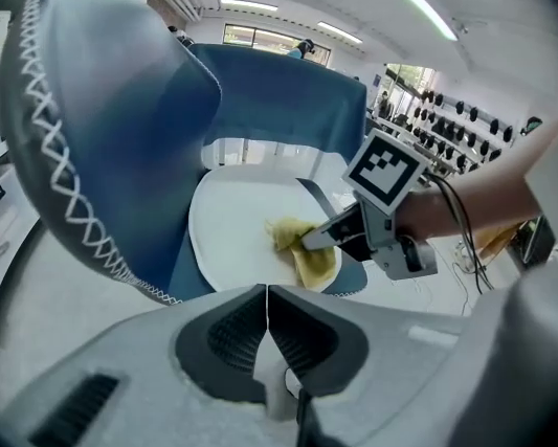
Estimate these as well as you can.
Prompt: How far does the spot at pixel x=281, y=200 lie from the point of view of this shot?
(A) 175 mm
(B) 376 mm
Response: (B)

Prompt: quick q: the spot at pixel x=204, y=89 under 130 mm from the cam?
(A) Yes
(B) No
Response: (B)

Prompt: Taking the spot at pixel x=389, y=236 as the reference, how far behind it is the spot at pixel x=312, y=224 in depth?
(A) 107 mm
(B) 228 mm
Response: (A)

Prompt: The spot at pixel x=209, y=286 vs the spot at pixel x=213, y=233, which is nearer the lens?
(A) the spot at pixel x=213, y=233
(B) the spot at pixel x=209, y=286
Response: (B)

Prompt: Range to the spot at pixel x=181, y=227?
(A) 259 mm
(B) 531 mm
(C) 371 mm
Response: (A)

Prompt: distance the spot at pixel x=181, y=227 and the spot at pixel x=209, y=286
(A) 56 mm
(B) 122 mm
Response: (B)

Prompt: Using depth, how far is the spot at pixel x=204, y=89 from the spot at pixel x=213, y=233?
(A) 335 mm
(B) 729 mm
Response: (A)

